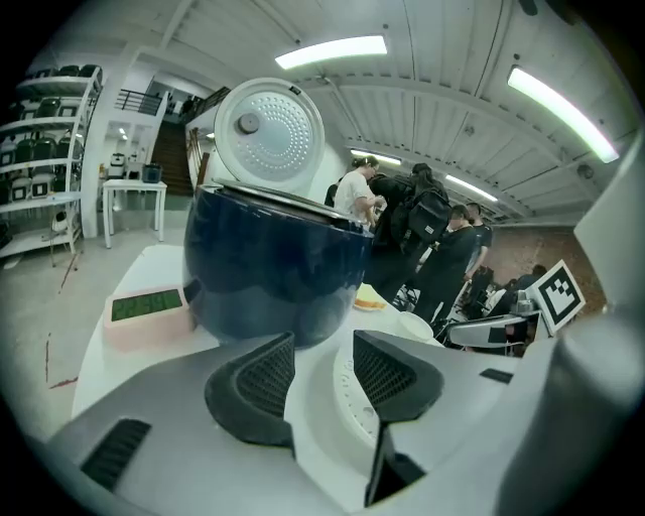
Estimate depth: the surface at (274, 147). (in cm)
28.9 cm

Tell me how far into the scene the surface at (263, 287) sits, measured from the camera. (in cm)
12.5 cm

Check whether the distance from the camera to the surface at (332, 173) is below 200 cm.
no

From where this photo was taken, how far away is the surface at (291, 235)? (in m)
0.117 m

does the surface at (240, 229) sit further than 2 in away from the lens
yes

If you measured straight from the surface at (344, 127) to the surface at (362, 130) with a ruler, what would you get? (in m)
0.406 m

